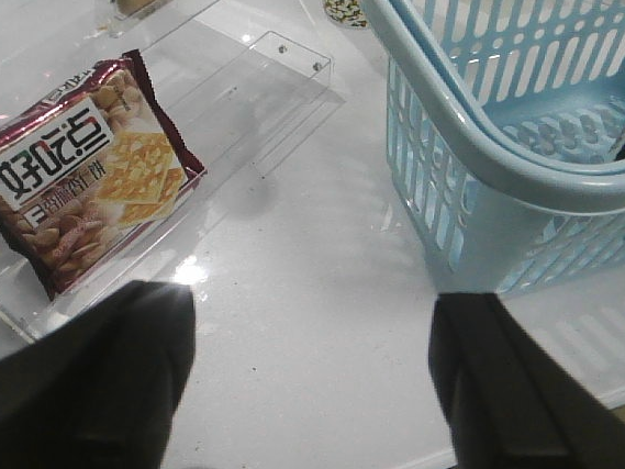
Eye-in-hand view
The distance from the camera to the spot at pixel (142, 71) comes out to 37.9 centimeters.
From the viewpoint of this photo, the spot at pixel (481, 98) is 47.5 centimeters away.
In camera coordinates, the spot at pixel (201, 153) has a depth of 48.6 centimeters.
The depth of the spot at pixel (198, 225) is 44.2 centimeters.
As the crow flies, the spot at pixel (201, 153) to the spot at pixel (142, 71) is 11.7 centimeters.
In this image, the depth of the spot at pixel (615, 30) is roughly 48.3 centimeters.
